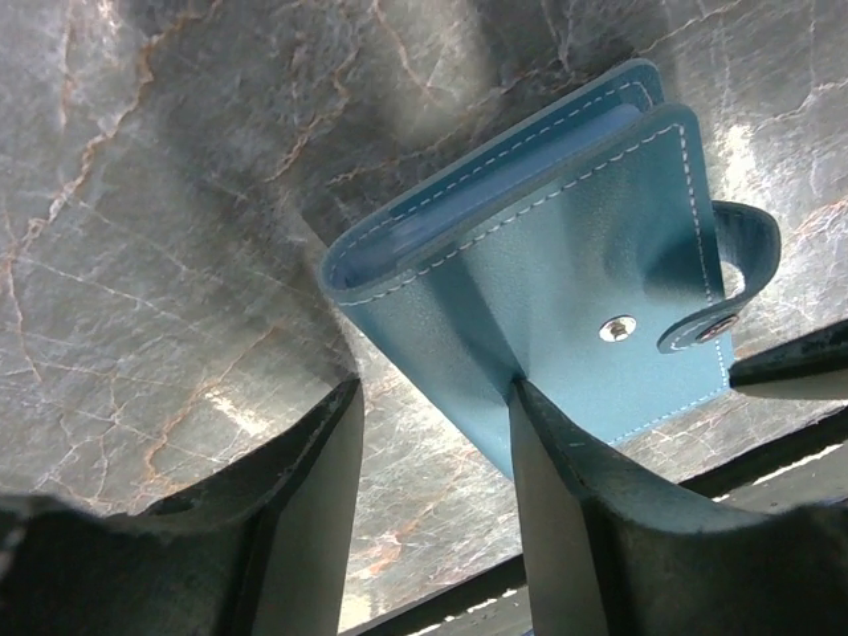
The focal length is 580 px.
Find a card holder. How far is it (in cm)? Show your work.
Pixel: (530, 272)
Edges: (414, 384), (712, 202)
Span in the image = √((712 − 414)² + (384 − 202)²) = 349 px
Actual span ≈ 7.4 cm
Depth = focal length × actual span ÷ span in the image = 580 × 7.4 ÷ 349 = 12.3 cm
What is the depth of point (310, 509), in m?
0.09
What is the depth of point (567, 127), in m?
0.11
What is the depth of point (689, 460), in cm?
23.4
